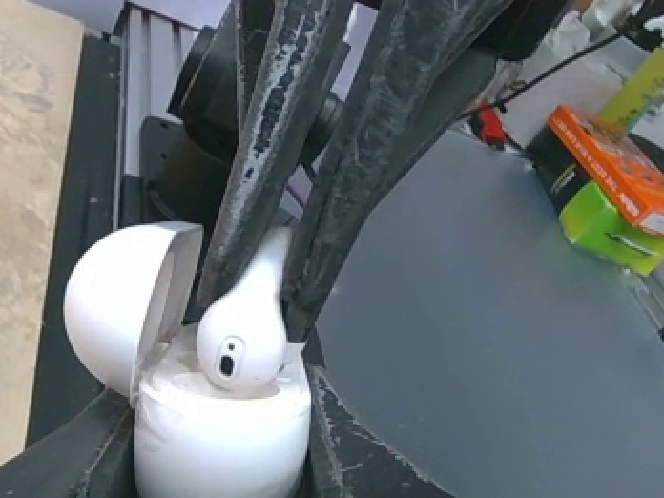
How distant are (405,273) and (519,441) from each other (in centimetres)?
14.7

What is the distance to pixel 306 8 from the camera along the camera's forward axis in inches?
3.76

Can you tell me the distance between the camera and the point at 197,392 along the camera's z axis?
0.317 feet

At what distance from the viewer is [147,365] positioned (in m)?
0.102

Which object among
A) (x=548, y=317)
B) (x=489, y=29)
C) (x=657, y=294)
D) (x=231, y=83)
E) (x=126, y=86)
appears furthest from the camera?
(x=657, y=294)

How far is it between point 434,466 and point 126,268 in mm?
355

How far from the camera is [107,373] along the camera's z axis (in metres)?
0.099

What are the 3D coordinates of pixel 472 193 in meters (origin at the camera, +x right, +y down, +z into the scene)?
(0.135, -0.054, 0.739)

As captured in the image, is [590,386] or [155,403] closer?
[155,403]

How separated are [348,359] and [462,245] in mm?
227

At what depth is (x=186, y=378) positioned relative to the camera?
10.0 cm

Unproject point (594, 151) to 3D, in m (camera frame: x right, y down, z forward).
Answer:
(0.264, -0.098, 0.777)

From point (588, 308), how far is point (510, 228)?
0.103 meters

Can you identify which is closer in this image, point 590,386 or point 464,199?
point 590,386

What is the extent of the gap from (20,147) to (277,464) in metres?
0.416

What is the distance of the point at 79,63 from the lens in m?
0.573

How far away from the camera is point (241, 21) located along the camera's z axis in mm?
140

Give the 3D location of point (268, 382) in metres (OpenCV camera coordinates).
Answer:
(-0.009, 0.018, 0.100)

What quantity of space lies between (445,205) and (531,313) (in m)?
0.131

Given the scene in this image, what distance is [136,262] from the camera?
0.340 ft

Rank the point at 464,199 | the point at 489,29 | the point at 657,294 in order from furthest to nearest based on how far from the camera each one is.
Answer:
the point at 657,294 > the point at 464,199 > the point at 489,29

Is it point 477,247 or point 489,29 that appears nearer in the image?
point 489,29

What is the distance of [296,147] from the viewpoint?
10.0cm
